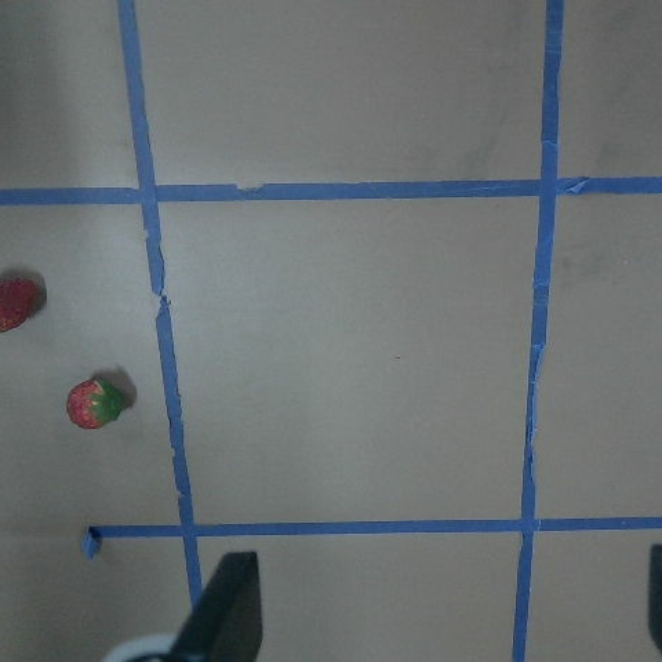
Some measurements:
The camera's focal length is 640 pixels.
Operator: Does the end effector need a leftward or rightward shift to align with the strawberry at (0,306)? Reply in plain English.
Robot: From the hand's current position, the strawberry at (0,306) is to the left.
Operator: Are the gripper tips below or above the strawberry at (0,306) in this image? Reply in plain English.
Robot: The gripper tips appear below the strawberry at (0,306) in the image.
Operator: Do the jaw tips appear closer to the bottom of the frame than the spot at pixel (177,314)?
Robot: Yes.
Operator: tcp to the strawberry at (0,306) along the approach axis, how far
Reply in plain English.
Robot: Looking down the gripper's axis, the fingertips are behind the strawberry at (0,306) by 224mm.
